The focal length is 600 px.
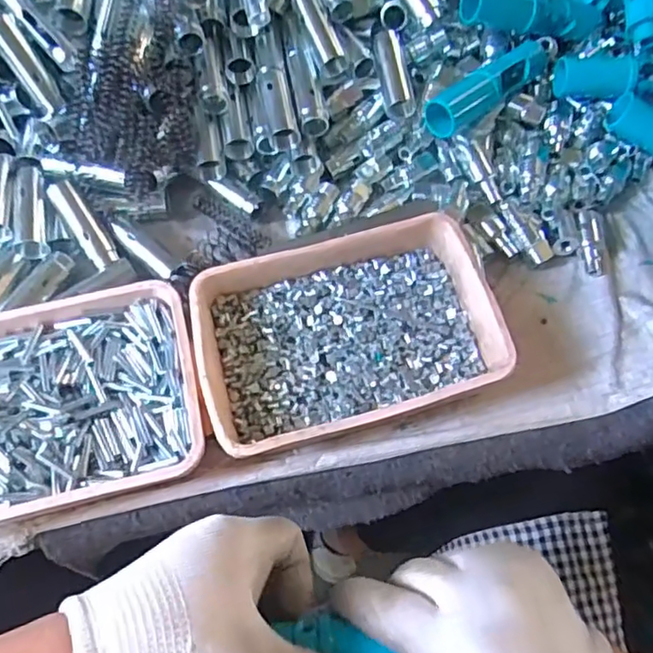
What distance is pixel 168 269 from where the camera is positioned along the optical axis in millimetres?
458

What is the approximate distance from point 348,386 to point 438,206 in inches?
6.39

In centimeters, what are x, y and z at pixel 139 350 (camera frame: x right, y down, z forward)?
(-13.0, 1.7, 42.6)

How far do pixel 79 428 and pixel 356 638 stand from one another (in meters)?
0.232

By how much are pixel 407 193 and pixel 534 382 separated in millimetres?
182

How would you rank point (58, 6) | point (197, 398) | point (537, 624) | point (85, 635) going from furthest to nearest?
1. point (58, 6)
2. point (197, 398)
3. point (537, 624)
4. point (85, 635)

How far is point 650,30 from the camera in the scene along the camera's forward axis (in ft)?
1.685

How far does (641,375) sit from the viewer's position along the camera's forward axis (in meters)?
0.424

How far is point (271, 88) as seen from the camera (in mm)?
475

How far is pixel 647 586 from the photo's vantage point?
2.056 feet

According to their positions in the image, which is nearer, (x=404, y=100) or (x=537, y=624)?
(x=537, y=624)

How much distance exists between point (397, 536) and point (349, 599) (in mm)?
538

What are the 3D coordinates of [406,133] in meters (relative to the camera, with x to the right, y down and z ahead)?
(0.067, -0.161, 0.504)

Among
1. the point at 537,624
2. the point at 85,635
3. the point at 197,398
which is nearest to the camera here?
the point at 85,635

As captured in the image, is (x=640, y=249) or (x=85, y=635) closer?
(x=85, y=635)

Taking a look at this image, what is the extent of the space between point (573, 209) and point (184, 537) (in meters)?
0.387

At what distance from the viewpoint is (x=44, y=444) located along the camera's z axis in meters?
0.394

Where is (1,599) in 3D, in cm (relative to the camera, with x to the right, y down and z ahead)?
(-26.2, 22.0, 49.4)

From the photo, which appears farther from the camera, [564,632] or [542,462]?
[542,462]

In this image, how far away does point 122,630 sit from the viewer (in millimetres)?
231

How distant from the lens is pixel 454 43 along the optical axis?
52.1 cm

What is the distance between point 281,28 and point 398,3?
10.1 cm

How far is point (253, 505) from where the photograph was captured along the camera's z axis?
407 millimetres
